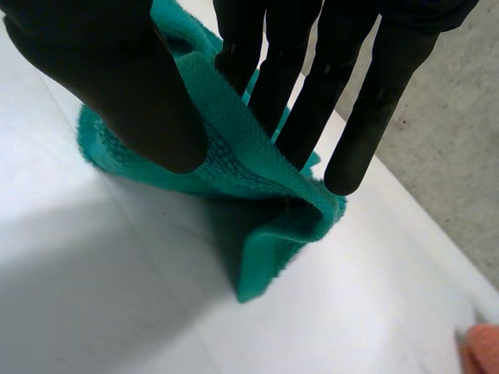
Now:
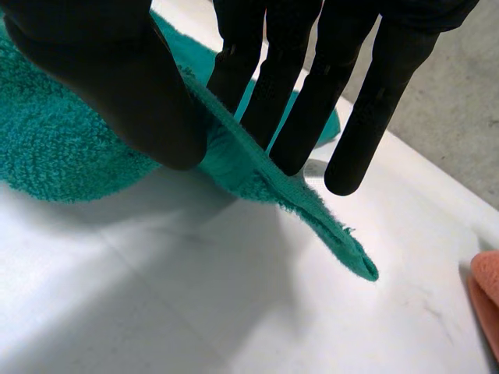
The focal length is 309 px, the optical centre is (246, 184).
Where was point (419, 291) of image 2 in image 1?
[416, 349]
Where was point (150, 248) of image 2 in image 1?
[174, 248]
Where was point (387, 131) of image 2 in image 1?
[399, 182]
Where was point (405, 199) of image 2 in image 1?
[410, 253]
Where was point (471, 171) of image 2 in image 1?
[472, 239]
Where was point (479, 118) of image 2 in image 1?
[490, 190]
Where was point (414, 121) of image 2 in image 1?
[426, 179]
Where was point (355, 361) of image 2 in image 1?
out of view
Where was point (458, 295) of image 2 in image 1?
[452, 362]
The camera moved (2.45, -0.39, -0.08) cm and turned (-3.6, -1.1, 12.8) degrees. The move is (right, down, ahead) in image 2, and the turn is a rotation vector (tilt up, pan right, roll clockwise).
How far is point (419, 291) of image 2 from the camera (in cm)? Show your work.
Same point in image 1: (416, 349)
Lens distortion: small
With the camera's turn undone = (416, 349) rotated by (3.6, 1.1, -12.8) degrees = (449, 286)
Parallax in x = 449 - 419 = 30 px
Pixels from centre = 449 - 246 = 203 px
Depth = (focal length * move right - pixels from centre * move ahead) / parallax = (309 * 2.45 - 203 * (-0.08)) / 30 = (757.05 - (-16.24)) / 30 = 773.29 / 30 = 25.8 cm
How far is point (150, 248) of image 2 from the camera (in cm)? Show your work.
Same point in image 1: (174, 248)
Lens distortion: small
With the camera's turn undone = (174, 248) rotated by (3.6, 1.1, -12.8) degrees = (195, 241)
Parallax in x = 195 - 150 = 45 px
Pixels from centre = 195 - 246 = -51 px
Depth = (focal length * move right - pixels from centre * move ahead) / parallax = (309 * 2.45 - (-51) * (-0.08)) / 45 = (757.05 - 4.08) / 45 = 752.97 / 45 = 16.7 cm
